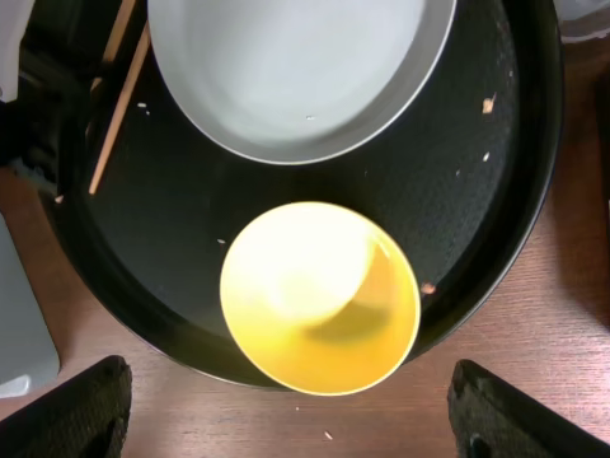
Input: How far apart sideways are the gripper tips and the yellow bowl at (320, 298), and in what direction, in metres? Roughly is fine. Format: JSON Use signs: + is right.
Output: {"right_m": 0.02}
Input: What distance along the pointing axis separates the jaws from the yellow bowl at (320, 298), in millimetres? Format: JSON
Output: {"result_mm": 171}
